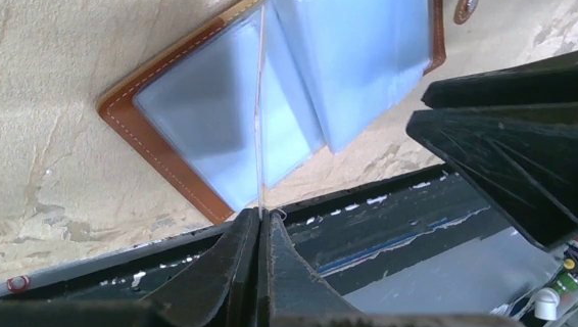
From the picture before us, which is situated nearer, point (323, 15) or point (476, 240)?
point (323, 15)

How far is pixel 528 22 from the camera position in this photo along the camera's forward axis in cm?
27.7

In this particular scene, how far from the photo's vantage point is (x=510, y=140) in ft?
0.59

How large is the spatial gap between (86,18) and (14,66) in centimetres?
2.8

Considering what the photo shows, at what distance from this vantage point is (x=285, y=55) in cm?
18.2

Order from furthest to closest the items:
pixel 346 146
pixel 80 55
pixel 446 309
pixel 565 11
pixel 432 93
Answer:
pixel 446 309
pixel 565 11
pixel 346 146
pixel 432 93
pixel 80 55

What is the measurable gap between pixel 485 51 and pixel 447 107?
8.9cm

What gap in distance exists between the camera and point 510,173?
0.626 feet

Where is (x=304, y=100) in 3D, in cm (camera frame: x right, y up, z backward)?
(0.7, 3.0, -20.5)

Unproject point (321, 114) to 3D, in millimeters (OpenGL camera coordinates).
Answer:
(16, 24, -217)

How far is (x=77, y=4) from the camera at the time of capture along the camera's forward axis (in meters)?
0.14

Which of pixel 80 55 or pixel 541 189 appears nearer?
pixel 80 55

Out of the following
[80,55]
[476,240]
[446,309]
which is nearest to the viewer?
[80,55]

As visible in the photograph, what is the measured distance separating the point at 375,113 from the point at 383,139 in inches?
1.78

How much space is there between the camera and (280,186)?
25.3cm

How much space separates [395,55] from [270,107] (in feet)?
0.23

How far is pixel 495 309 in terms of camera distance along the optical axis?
77.2 cm

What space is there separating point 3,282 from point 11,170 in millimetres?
64

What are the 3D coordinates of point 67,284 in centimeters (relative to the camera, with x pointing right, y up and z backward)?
(-10.8, -5.9, -21.5)

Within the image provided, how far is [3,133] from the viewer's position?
0.495 ft

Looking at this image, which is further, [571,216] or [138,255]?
[138,255]

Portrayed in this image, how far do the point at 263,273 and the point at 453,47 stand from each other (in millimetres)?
211

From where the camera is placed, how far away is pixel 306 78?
19.7 centimetres
